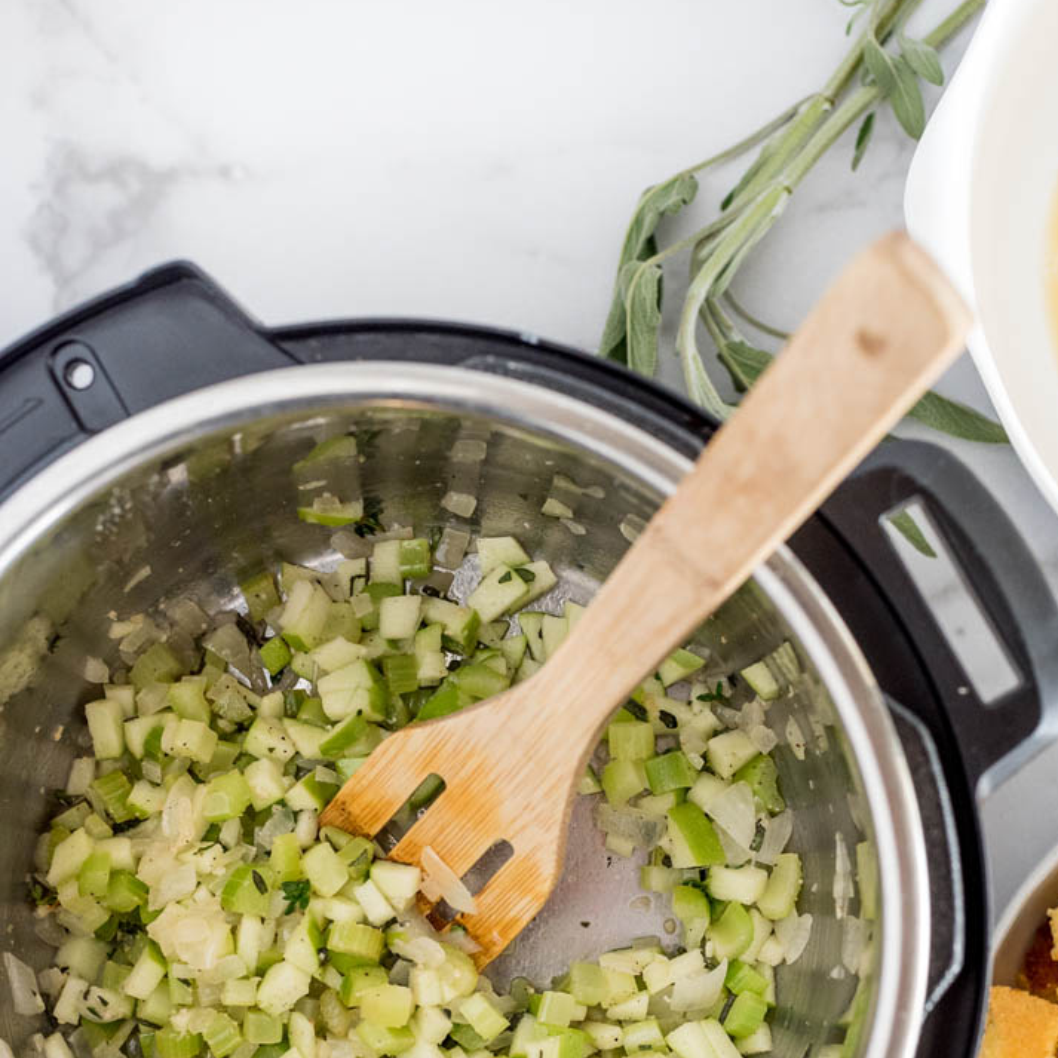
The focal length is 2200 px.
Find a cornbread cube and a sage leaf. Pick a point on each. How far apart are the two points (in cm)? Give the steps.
Cornbread cube: at (1018, 1042), depth: about 59.1 cm
Sage leaf: at (641, 253), depth: about 61.3 cm
Gap in the image plane: about 24.0 cm
Depth gap = 61.3 - 59.1 = 2.2 cm
Distance = sqrt(gap in the image plane^2 + depth gap^2) = sqrt(24.0^2 + 2.2^2) = 24.1 cm
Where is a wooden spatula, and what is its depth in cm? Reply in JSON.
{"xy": [664, 586], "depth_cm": 50.9}
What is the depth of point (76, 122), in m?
0.645
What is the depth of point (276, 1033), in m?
0.598
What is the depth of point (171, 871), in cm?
60.2
